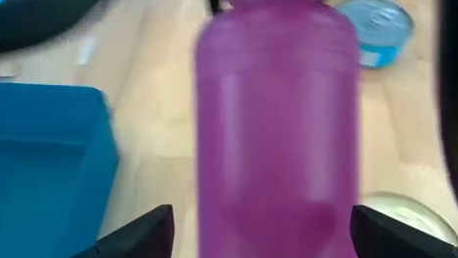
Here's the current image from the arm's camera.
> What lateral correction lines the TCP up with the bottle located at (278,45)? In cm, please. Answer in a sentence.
The horizontal offset in the image from the tool tip to the bottle located at (278,45) is 0.6 centimetres to the right.
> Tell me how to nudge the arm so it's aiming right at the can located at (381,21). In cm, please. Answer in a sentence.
Before approaching the can located at (381,21), the arm must first move 15.7 centimetres to the right and 8.3 centimetres up.
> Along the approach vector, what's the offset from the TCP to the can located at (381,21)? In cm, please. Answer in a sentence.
Measured along the approach axis, the fingertips are short of the can located at (381,21) by 28.7 centimetres.
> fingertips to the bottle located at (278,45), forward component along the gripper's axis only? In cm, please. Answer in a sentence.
The axial distance from the jaws to the bottle located at (278,45) is 1.5 centimetres.
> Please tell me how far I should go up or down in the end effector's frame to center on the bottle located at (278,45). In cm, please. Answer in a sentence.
For the arm to point straight at the bottle located at (278,45), its up/down shift in the gripper's own frame is 5.6 centimetres up.
